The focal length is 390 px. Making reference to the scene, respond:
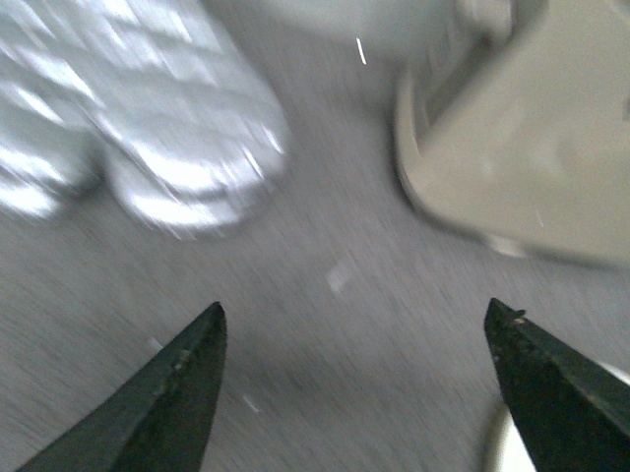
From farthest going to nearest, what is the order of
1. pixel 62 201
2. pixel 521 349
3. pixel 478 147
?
pixel 478 147
pixel 62 201
pixel 521 349

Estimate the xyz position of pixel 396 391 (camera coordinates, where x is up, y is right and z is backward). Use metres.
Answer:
(-0.088, 0.048, -0.229)

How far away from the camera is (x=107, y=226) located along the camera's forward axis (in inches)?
8.09

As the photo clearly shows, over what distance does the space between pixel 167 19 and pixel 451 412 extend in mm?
280

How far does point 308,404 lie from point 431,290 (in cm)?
11.2

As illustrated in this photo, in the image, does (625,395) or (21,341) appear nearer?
(625,395)

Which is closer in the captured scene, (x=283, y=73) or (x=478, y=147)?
(x=478, y=147)

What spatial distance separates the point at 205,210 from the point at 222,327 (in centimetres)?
13.3

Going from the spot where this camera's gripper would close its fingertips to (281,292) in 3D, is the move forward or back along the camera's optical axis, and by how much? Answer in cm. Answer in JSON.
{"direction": "forward", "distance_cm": 12.5}

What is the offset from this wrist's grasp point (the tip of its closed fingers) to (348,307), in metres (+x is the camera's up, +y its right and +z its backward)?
(-0.021, 0.011, -0.137)

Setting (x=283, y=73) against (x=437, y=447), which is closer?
(x=437, y=447)

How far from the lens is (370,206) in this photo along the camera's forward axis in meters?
0.272

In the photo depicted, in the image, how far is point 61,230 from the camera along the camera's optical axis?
0.647 feet

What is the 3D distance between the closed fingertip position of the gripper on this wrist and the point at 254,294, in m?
0.128

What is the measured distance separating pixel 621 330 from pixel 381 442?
23.8 centimetres

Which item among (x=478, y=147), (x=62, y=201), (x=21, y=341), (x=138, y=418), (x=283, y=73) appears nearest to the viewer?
(x=138, y=418)

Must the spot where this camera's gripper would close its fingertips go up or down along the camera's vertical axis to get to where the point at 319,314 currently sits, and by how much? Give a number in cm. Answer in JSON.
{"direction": "down", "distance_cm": 2.4}

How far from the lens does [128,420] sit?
0.208 feet

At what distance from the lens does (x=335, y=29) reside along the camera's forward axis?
32.3 centimetres

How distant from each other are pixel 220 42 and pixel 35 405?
199mm

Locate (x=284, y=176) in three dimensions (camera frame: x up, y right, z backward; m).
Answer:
(0.043, -0.019, -0.256)

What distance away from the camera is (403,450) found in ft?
0.713

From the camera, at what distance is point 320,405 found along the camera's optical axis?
8.32 inches

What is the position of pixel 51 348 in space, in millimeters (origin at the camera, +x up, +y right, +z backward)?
(-49, -121, -179)

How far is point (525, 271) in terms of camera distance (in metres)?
0.300

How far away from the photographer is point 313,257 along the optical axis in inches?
9.56

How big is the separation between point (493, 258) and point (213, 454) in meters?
0.231
